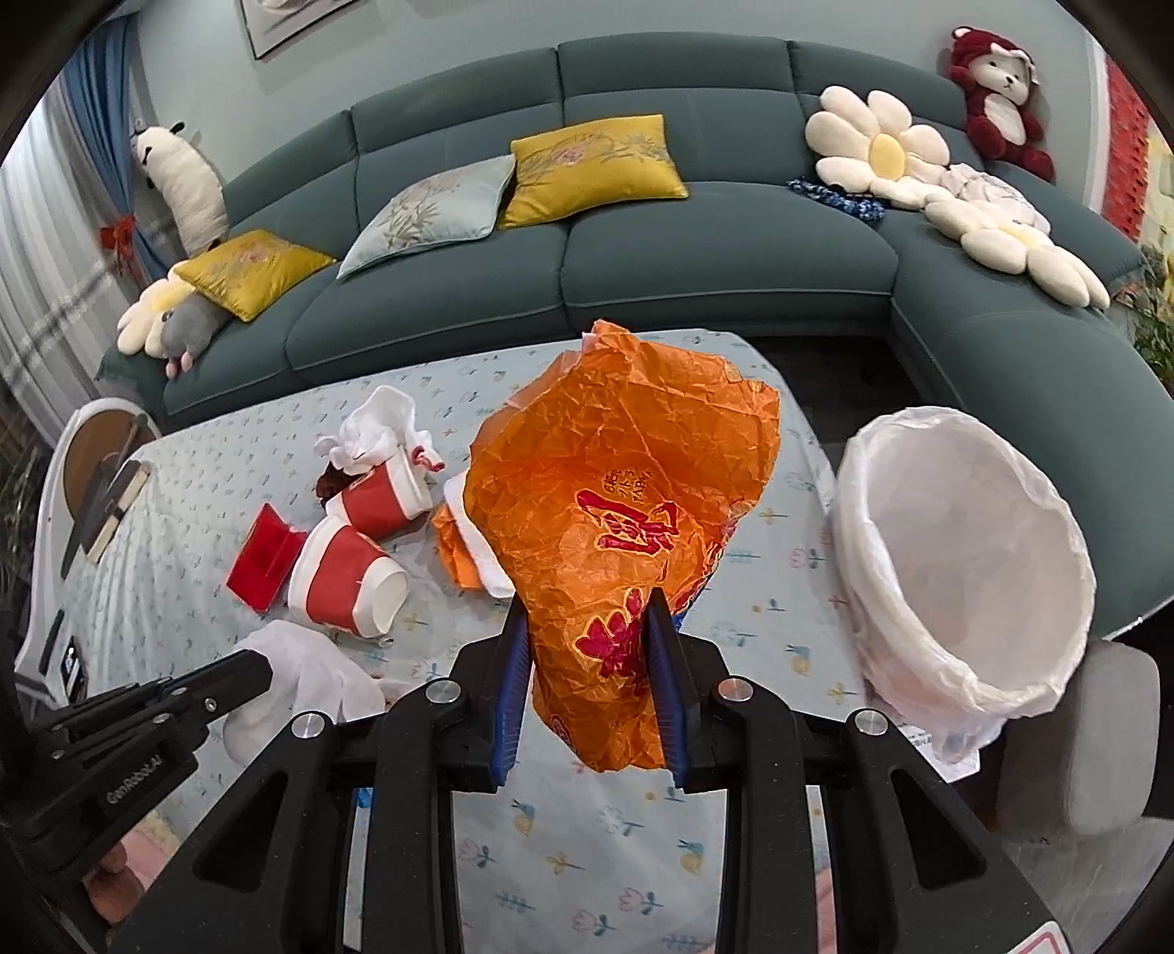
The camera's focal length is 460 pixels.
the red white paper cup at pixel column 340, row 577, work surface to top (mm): 49
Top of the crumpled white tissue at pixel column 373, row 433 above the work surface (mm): 79
